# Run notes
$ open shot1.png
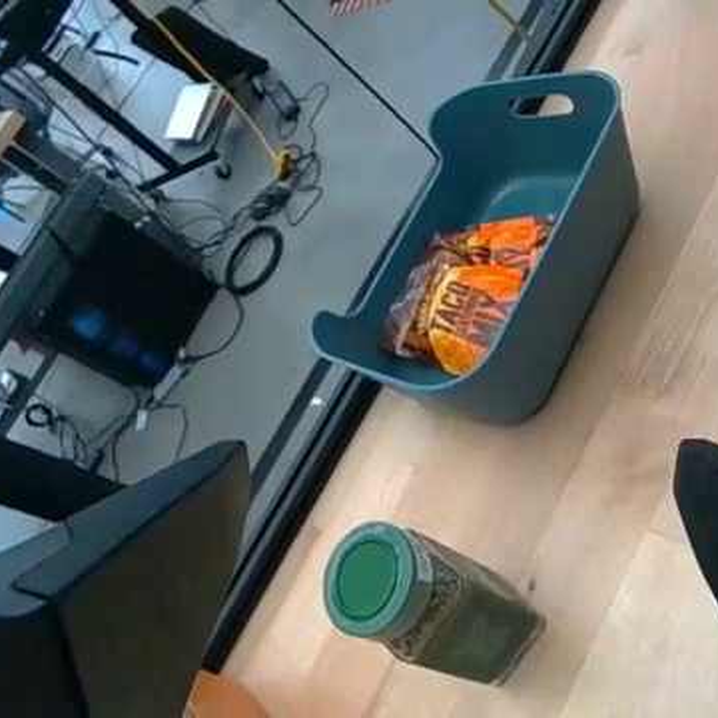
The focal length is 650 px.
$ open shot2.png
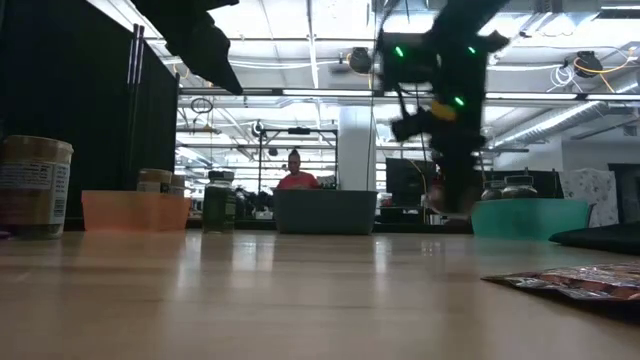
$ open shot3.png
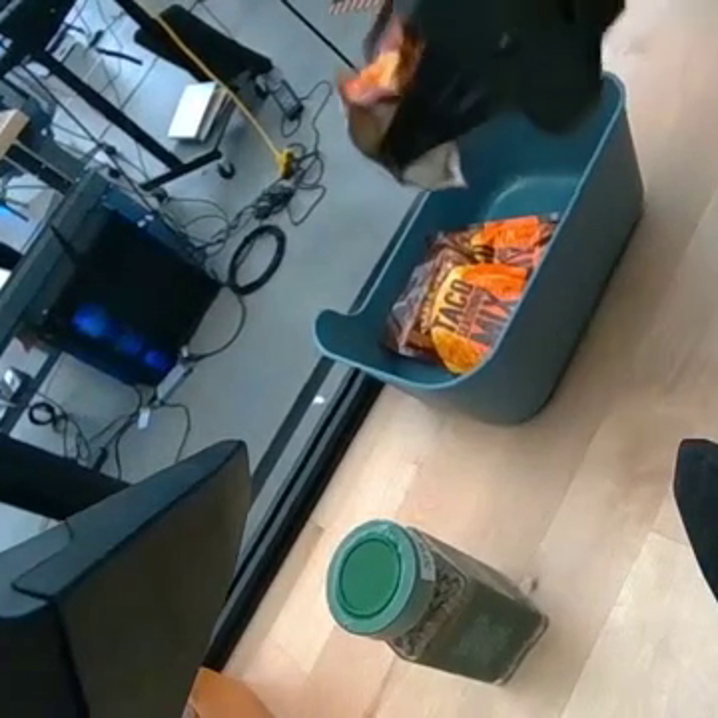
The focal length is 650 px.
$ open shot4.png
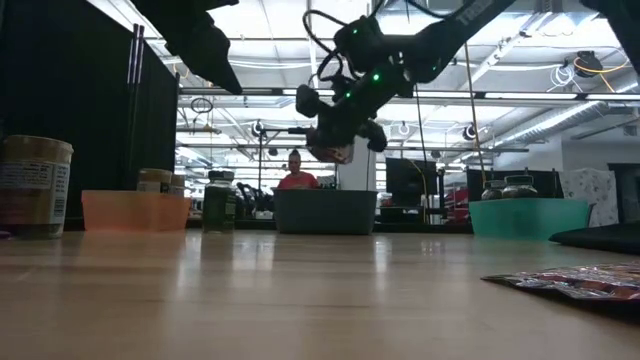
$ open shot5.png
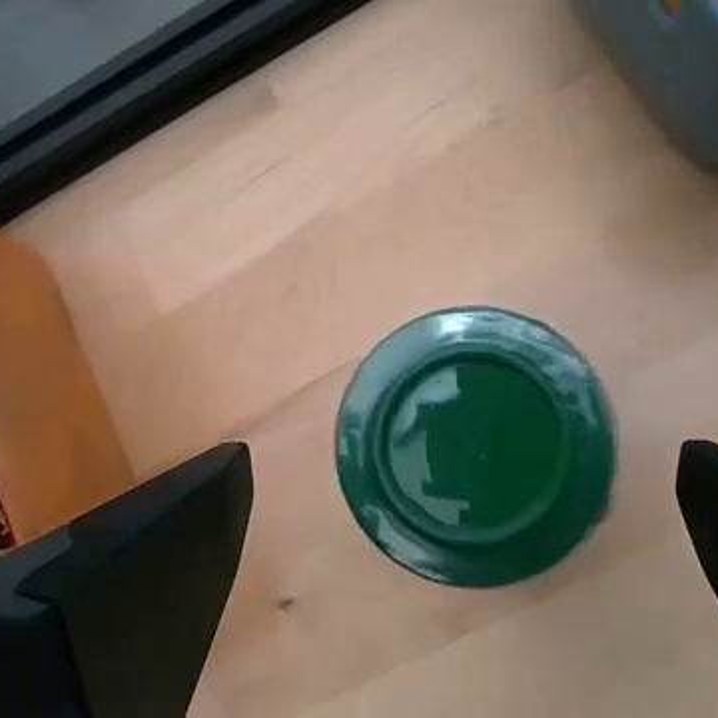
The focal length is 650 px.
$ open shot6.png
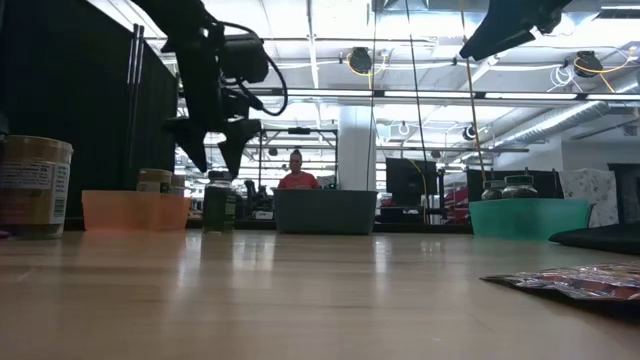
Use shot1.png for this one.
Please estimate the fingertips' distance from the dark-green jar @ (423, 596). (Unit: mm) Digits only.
154
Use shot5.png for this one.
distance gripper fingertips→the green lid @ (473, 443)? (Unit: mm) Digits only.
11
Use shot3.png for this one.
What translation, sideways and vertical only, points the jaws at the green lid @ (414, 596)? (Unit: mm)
4 left / 109 down
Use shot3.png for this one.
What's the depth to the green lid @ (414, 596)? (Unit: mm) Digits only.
242
